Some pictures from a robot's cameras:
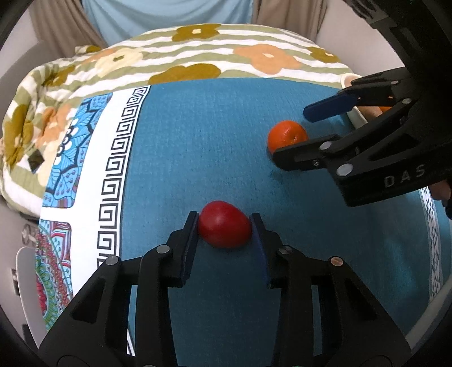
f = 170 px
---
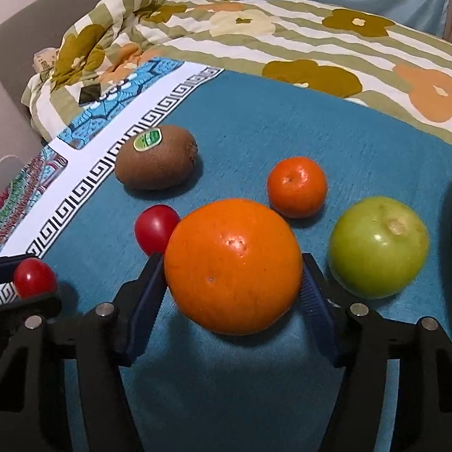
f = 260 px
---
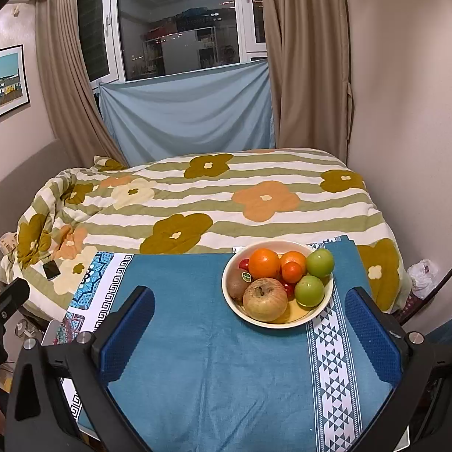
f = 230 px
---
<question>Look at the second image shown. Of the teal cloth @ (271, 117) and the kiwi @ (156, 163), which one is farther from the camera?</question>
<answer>teal cloth</answer>
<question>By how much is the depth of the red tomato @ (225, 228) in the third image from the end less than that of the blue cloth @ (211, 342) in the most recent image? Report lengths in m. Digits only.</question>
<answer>0.241</answer>
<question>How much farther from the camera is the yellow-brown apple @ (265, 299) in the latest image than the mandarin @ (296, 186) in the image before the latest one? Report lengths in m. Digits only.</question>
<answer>0.187</answer>
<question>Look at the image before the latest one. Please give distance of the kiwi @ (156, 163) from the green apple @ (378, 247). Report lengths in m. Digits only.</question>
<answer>0.137</answer>
